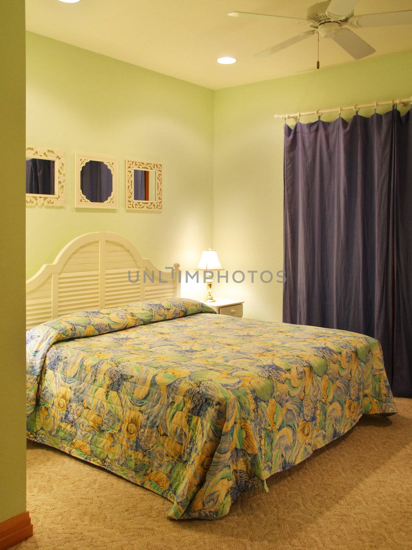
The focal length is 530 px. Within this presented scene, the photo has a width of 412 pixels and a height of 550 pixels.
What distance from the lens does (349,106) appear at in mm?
4309

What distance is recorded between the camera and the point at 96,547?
82.9 inches

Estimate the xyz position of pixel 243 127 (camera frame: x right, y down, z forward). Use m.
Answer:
(0.36, -1.40, 5.00)

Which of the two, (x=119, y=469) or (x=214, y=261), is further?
(x=214, y=261)

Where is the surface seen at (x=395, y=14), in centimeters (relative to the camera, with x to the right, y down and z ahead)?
(92, -127, 258)

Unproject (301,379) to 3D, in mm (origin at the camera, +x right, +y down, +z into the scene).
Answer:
(491, 537, 2719)

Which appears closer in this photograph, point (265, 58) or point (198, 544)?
point (198, 544)

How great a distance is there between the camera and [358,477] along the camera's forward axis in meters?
2.70

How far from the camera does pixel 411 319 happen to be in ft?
13.2

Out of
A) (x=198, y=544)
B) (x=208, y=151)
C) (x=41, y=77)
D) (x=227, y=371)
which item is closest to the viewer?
(x=198, y=544)

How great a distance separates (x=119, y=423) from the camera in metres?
2.64

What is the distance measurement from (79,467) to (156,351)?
2.41 ft

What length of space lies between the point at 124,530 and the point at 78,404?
82 centimetres

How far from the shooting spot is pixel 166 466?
2426mm

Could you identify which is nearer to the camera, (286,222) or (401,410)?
(401,410)

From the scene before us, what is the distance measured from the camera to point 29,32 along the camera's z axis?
11.7ft

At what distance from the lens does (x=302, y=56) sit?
407 cm

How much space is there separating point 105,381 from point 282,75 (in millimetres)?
3211

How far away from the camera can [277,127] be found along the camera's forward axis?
15.7 feet

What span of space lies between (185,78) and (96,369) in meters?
3.01

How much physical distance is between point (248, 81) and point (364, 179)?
1488 mm

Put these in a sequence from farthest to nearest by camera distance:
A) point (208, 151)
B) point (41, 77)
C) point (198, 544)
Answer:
point (208, 151) → point (41, 77) → point (198, 544)

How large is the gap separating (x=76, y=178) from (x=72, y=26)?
3.36 ft
